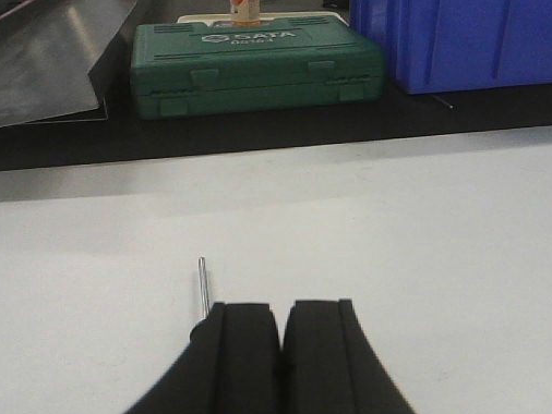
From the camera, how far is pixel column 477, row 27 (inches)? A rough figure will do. That's 29 inches.
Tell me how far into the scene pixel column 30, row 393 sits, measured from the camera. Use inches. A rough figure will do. 14 inches.
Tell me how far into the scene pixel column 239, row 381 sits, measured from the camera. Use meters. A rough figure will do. Estimated at 0.09 meters.
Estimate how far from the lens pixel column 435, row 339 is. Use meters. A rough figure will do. Approximately 0.40 meters.
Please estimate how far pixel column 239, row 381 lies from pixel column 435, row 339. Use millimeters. About 345 millimeters.
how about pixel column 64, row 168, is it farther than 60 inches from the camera no
